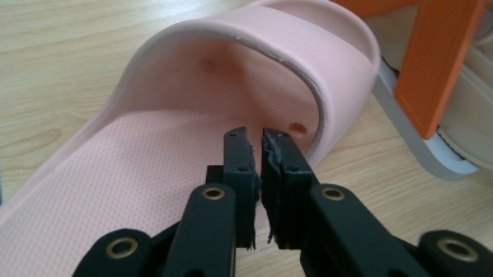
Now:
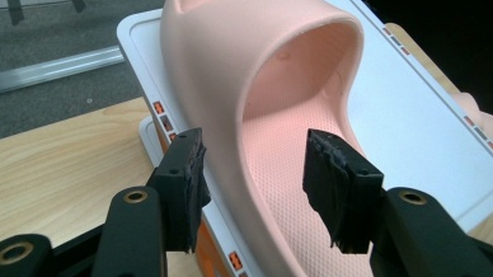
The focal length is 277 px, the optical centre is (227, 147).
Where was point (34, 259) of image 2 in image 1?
on the gripper
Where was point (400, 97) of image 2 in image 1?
out of view
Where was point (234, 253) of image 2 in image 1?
out of view
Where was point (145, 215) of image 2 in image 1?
on the gripper
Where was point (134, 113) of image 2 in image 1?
out of view
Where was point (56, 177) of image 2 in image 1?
out of view
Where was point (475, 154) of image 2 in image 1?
out of view
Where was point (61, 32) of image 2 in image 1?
out of view
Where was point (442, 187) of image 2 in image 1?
out of view
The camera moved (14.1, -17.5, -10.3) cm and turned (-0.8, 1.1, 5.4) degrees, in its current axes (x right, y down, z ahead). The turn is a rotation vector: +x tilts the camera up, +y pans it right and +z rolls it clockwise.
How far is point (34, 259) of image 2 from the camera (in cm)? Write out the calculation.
Same point in image 1: it moves with the camera, so can't triangulate
Depth by eye ≈ 5.5 cm
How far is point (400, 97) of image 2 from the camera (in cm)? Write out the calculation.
Same point in image 1: out of view, so can't triangulate
Depth by eye ≈ 23.5 cm
